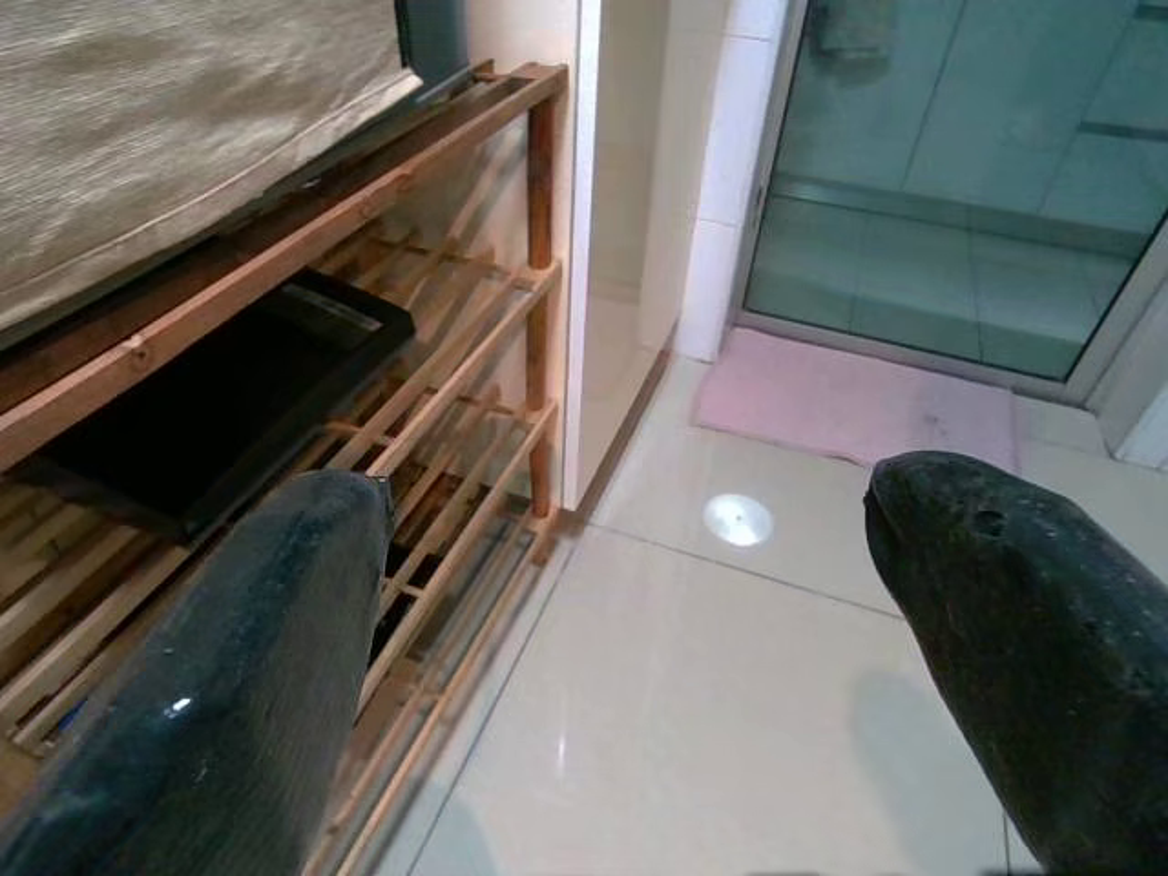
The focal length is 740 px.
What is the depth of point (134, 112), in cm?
28.8
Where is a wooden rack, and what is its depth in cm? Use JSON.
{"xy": [86, 579], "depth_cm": 46.7}
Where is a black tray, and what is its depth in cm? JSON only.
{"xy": [334, 329], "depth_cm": 56.5}
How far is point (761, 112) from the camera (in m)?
1.05
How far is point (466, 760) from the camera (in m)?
0.79
